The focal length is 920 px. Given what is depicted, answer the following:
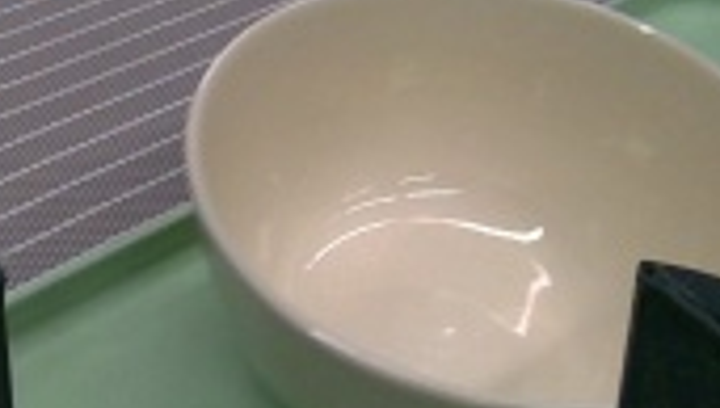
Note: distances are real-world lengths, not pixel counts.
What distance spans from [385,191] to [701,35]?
166 mm

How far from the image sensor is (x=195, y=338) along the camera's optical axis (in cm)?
22.0

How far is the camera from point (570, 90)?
23.2 cm

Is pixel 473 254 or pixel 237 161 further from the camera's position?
pixel 473 254

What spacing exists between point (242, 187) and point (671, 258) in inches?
3.93

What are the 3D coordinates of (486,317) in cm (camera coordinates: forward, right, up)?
(23.8, 3.1, -2.9)

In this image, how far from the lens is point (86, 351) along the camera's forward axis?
0.212m

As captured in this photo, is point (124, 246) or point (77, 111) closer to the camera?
point (124, 246)

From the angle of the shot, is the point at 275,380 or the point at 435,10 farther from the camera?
the point at 435,10

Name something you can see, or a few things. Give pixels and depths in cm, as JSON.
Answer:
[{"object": "cream bowl", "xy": [498, 216], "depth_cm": 24.6}]

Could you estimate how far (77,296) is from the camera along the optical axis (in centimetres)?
21.8

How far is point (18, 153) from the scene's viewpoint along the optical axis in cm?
25.8

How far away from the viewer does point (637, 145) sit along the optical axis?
22.6cm

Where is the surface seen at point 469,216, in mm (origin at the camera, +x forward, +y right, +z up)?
(247, 28, -4)

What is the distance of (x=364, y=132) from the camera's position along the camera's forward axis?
0.234 metres

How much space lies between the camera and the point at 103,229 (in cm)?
24.3

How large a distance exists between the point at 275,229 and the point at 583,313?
3.11 inches

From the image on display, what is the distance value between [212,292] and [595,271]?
95mm
